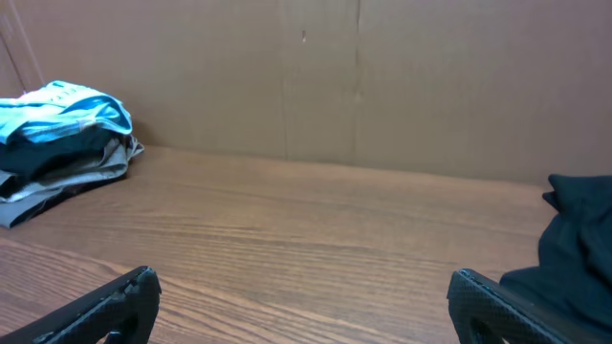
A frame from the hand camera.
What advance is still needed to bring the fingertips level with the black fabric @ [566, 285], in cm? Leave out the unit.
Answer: 17.3
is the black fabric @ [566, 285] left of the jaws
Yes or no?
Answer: No
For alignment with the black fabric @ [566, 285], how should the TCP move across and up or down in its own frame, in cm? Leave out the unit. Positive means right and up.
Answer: (27.5, -17.1)
